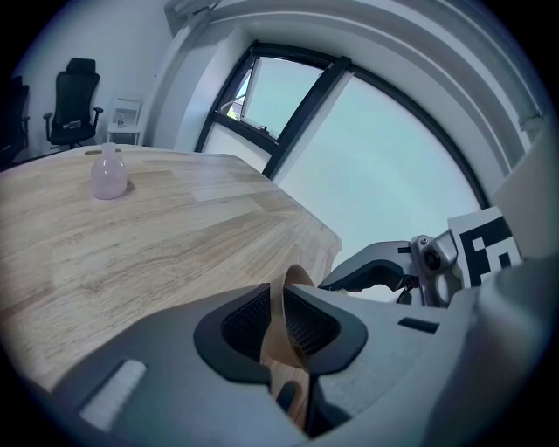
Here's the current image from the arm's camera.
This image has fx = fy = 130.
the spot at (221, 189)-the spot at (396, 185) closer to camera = spot at (221, 189)
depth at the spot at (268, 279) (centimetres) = 22.9
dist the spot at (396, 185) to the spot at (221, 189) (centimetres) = 105.7
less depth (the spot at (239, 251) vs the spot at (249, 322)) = spot at (249, 322)
